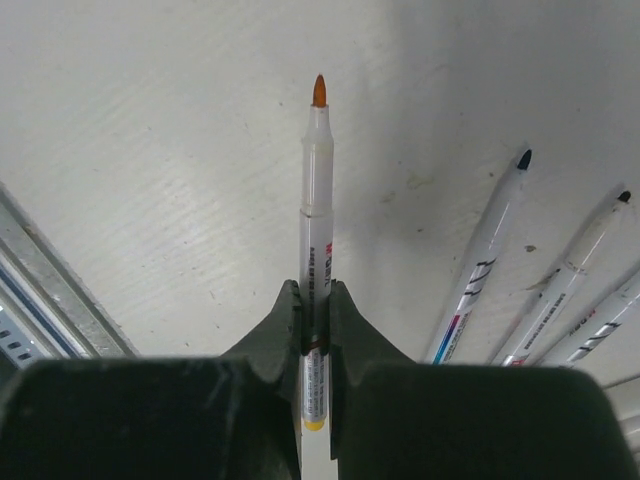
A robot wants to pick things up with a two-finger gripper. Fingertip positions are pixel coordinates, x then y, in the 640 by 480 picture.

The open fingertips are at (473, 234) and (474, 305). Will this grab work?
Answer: No

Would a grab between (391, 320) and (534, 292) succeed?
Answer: No

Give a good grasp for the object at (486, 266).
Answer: [[430, 279], [502, 300]]

